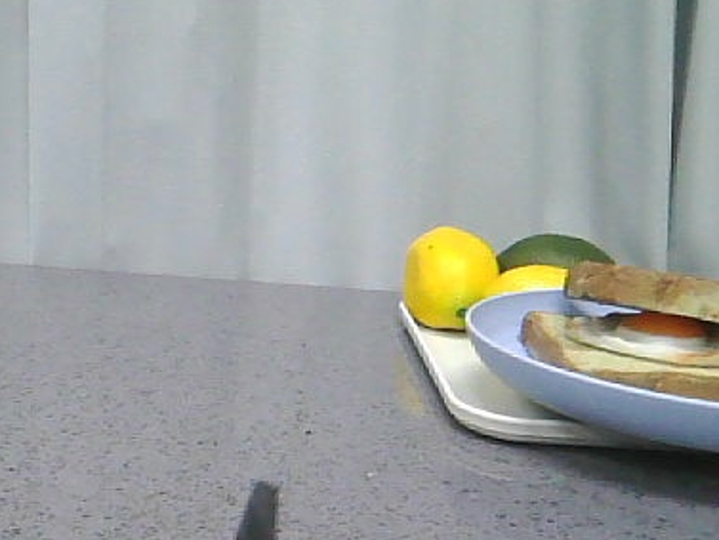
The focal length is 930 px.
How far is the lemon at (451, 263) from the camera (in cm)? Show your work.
Actual size ≈ 6.8 cm
Edges: (417, 318), (470, 233)
Apparent size = √((470 - 417)² + (318 - 233)²) = 100 px
Depth = focal length · actual size / apparent size = 930 · 6.8 / 100 = 63.2 cm
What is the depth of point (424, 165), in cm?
74.9
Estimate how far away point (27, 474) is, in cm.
39.5
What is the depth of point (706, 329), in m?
0.46
